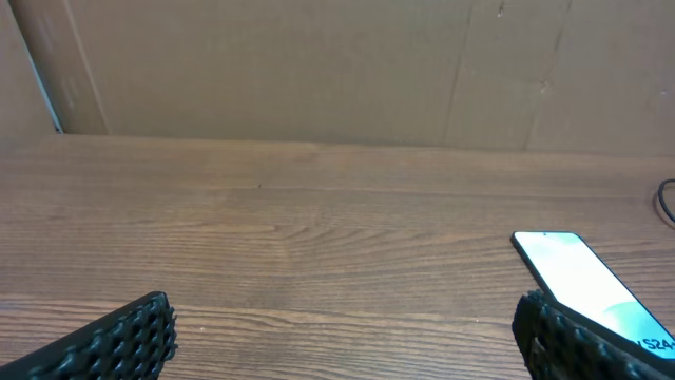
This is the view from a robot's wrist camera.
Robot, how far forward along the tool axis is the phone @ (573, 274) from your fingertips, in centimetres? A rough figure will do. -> 19 centimetres
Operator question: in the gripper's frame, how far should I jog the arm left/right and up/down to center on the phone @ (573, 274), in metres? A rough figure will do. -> 0.23 metres to the right and 0.14 metres down
